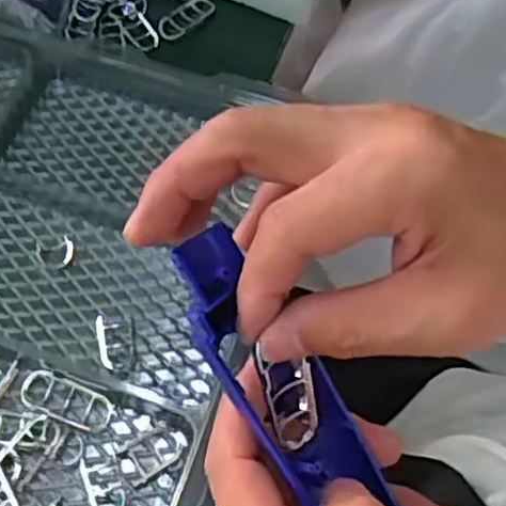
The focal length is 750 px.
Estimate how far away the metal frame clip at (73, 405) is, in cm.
41.7
